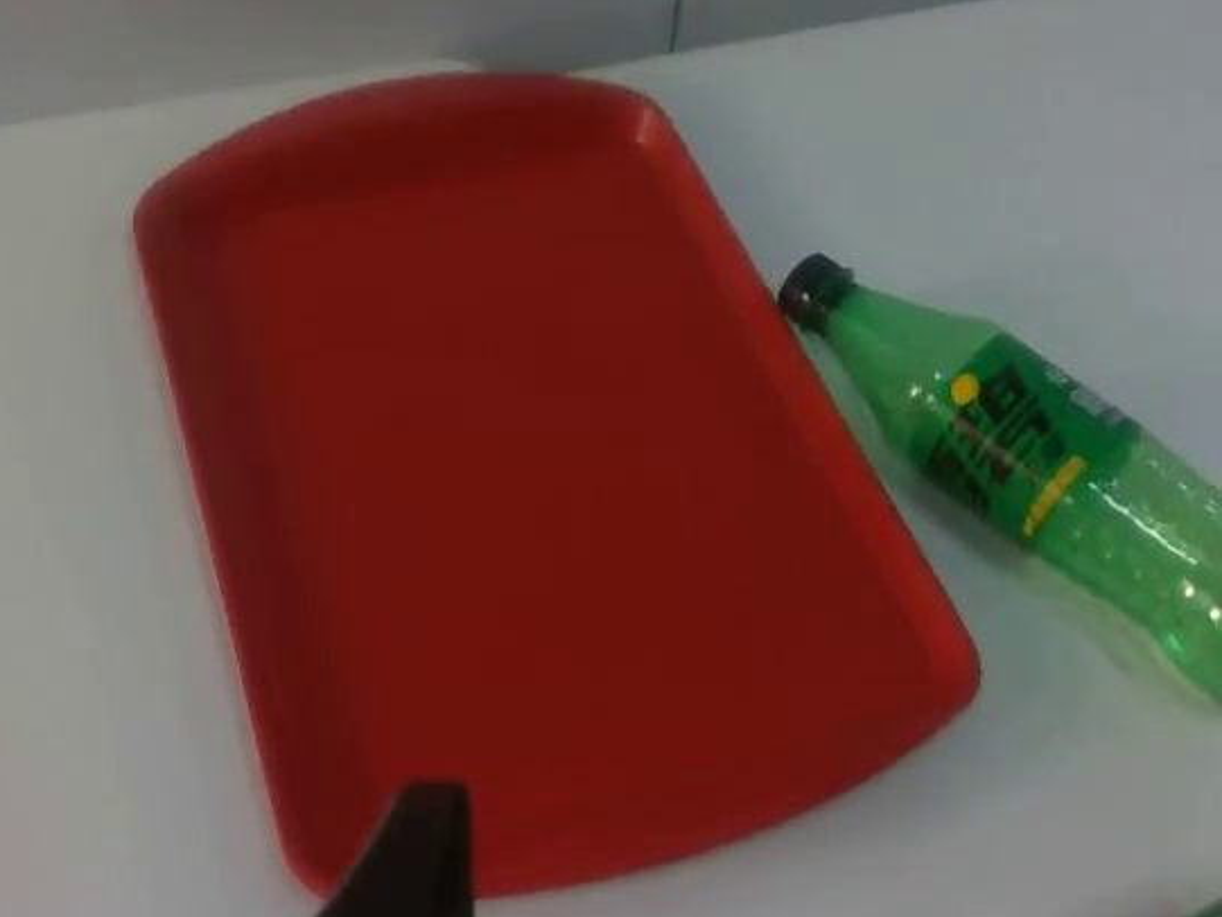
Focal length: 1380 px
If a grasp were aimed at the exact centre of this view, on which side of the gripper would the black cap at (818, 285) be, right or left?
Right.
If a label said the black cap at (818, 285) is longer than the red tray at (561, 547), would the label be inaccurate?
Yes.
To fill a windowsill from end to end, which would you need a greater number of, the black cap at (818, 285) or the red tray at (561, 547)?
The black cap.
